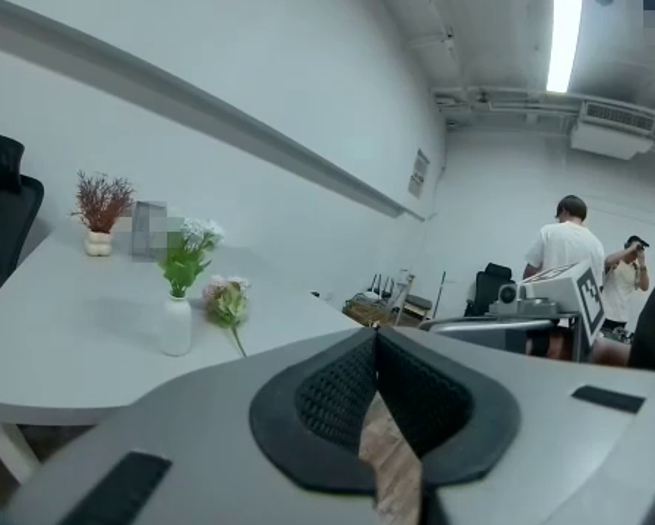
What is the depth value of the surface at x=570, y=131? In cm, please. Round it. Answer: 140
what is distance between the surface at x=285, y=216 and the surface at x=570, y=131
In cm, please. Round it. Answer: 352
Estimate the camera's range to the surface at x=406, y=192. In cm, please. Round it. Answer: 230
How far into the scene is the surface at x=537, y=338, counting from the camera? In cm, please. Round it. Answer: 11
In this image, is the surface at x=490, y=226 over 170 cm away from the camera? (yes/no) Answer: yes
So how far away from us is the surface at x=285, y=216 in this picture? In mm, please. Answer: 1529
